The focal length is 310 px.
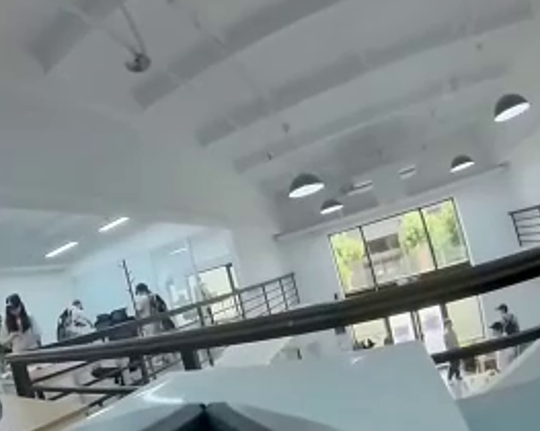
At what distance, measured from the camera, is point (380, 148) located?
238.02 inches

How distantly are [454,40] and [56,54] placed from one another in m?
4.766

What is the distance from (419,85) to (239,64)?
2.998 m

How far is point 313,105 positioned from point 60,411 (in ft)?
16.109

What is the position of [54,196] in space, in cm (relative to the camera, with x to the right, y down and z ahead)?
(-181.2, -20.9, 225.8)

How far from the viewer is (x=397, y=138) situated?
19.539ft

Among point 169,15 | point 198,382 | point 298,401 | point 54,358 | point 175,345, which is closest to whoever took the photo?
point 298,401

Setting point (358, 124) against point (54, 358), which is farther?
point (358, 124)

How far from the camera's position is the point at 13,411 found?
1010 millimetres

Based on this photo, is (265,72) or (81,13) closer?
(81,13)

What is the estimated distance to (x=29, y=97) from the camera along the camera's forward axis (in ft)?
7.408

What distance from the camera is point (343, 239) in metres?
6.040

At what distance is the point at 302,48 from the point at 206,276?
3634 mm

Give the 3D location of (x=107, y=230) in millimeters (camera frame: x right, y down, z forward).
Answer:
(-2674, 215, 4700)

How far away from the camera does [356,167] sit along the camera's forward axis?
20.383ft

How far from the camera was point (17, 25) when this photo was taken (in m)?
1.951

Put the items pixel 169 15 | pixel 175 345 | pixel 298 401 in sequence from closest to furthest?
1. pixel 298 401
2. pixel 175 345
3. pixel 169 15

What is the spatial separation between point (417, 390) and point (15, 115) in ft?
10.115

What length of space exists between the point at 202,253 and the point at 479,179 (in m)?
5.425

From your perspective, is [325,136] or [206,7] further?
[325,136]

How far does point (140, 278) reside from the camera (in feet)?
15.742

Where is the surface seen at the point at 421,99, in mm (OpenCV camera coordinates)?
(2459, -1868, 4851)

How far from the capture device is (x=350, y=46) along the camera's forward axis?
392.0 centimetres
